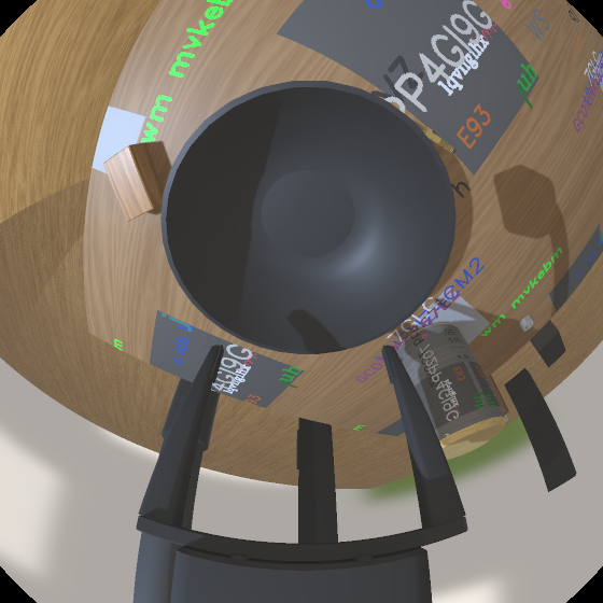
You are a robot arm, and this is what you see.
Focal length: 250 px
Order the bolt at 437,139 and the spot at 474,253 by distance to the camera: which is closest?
The bolt at 437,139.

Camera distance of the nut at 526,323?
Around 8.0 inches.

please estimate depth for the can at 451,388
Around 6.1 inches.

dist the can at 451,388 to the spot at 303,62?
Around 9.2 inches.

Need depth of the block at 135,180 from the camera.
Around 4.5 inches.

